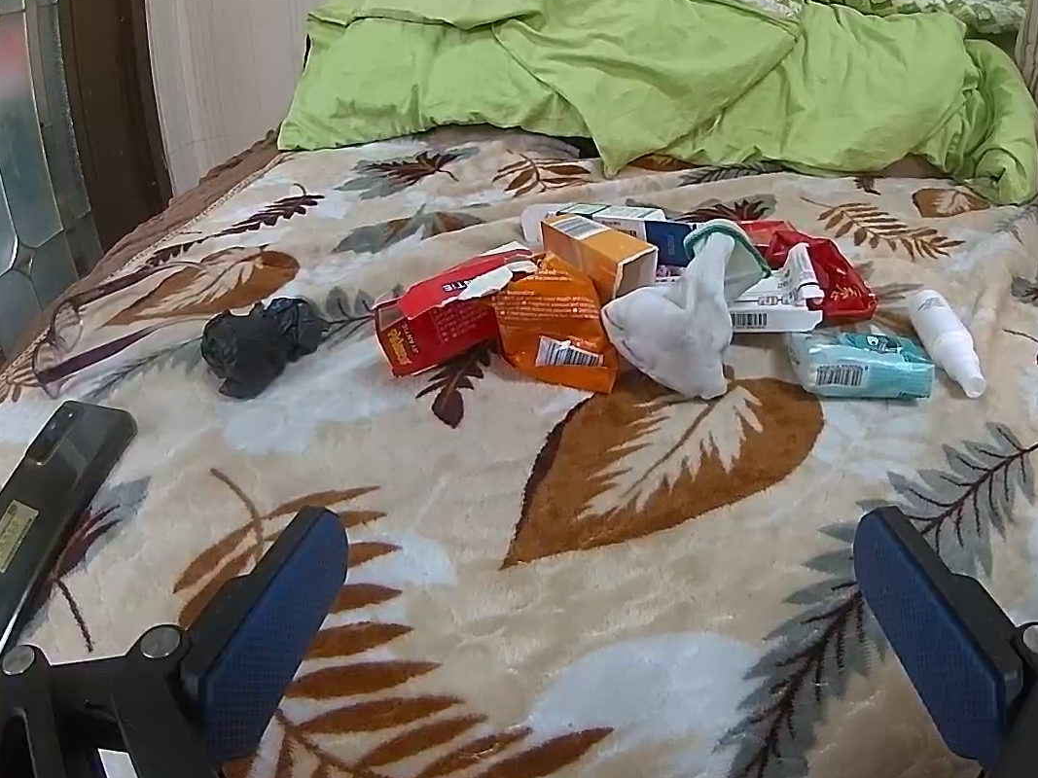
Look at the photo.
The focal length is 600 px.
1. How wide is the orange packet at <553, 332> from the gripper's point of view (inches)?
around 2.1 in
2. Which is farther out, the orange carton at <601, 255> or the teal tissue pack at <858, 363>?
the orange carton
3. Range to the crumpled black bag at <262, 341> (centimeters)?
around 29.1 cm
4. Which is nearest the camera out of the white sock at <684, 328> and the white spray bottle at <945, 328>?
the white sock
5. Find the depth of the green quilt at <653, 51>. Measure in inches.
around 25.5 in
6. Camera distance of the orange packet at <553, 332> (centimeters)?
around 30.0 cm
